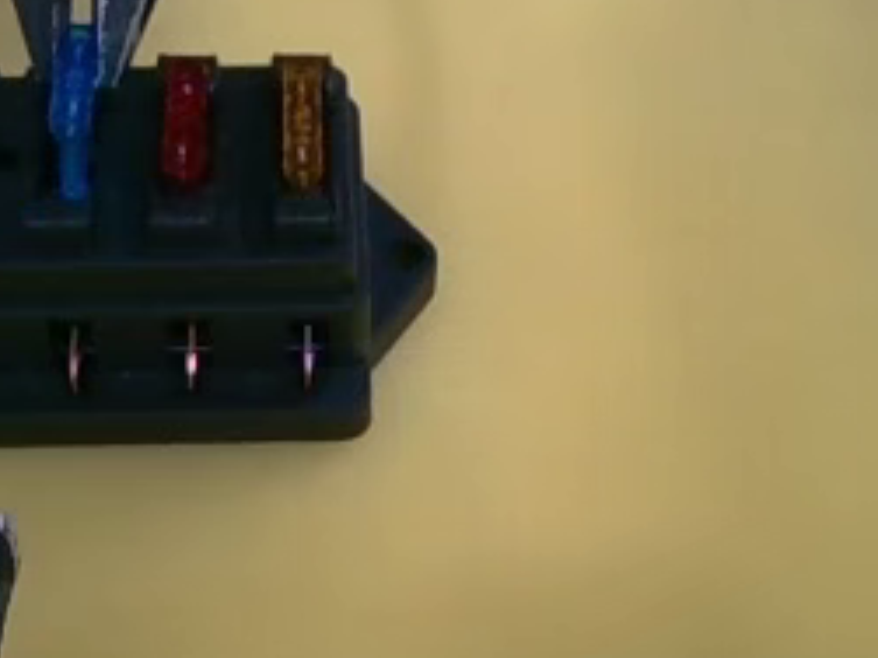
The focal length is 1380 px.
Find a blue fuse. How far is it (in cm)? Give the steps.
Location: (78, 47)
Opposite edges: (73, 26), (73, 201)
Size in pixels = 201 - 26 = 175 px
Actual size ~ 2.0 cm
Distance = focal length * actual size / size in pixels = 1380 * 2.0 / 175 = 15.8 cm
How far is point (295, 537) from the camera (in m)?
0.181
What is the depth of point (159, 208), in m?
0.164
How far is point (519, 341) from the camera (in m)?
0.196
